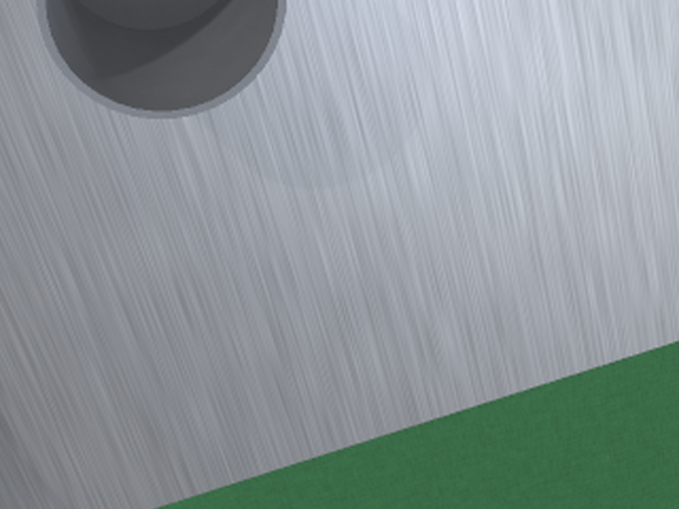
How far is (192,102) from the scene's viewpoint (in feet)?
1.349

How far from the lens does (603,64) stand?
53.5 centimetres

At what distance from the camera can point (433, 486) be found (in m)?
1.557

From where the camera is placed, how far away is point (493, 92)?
20.89 inches

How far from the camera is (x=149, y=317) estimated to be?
553 millimetres
